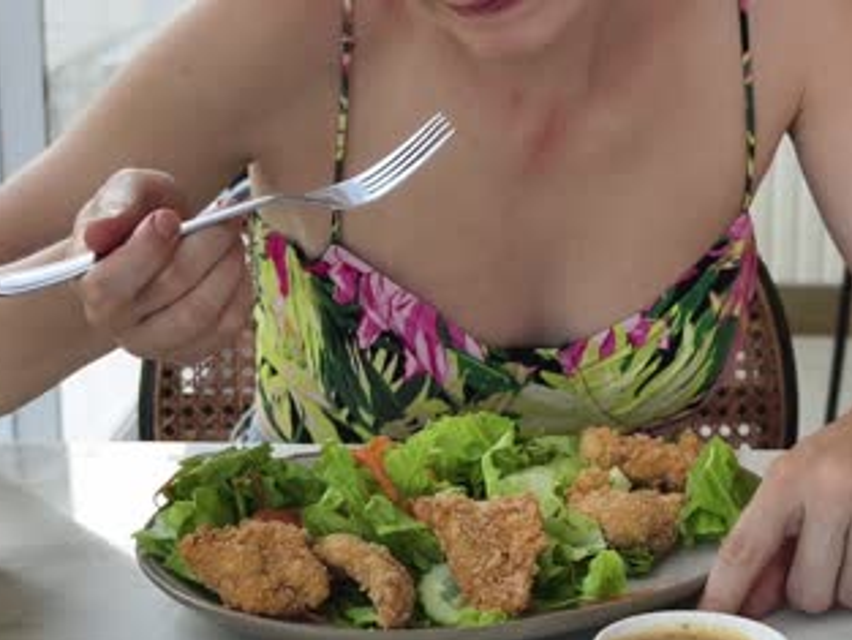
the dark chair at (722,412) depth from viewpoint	182cm
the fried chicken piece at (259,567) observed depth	128cm
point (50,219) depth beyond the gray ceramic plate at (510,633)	40cm
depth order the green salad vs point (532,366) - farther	point (532,366)
